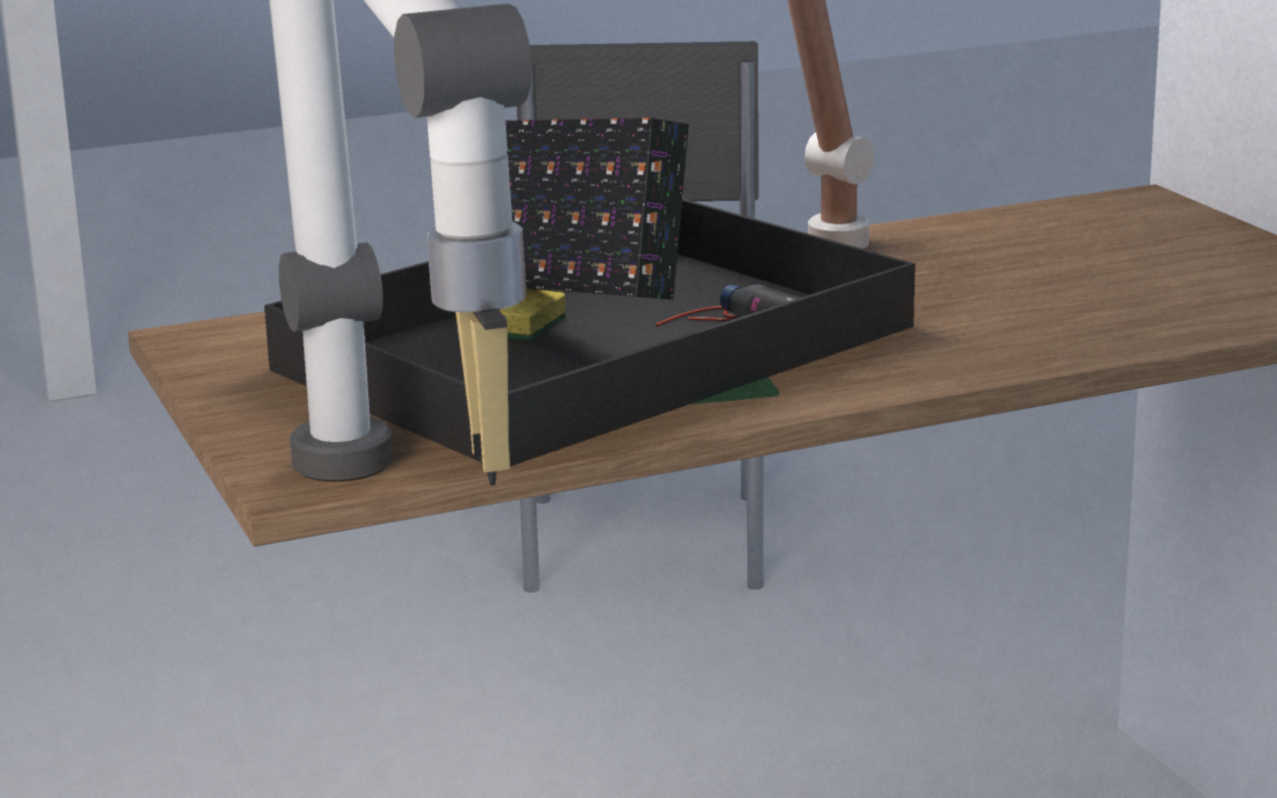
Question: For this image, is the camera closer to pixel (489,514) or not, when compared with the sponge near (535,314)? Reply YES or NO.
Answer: NO.

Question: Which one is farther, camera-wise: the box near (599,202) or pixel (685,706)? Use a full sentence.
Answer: In terms of distance to the camera, between the box near (599,202) and pixel (685,706) the larger belongs to pixel (685,706).

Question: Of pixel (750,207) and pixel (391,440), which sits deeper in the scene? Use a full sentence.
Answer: Of pixel (750,207) and pixel (391,440), the more remote from the camera is pixel (750,207).

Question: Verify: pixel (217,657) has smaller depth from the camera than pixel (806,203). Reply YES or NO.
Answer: YES.

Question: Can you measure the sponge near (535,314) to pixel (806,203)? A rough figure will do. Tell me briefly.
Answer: Straight-line distance, the sponge near (535,314) to pixel (806,203): 12 feet.

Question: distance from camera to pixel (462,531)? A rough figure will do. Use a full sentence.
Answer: The distance from the camera to pixel (462,531) is 14 feet.

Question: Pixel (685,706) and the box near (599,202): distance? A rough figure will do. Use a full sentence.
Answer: Going straight from pixel (685,706) to the box near (599,202) covers 4 feet.

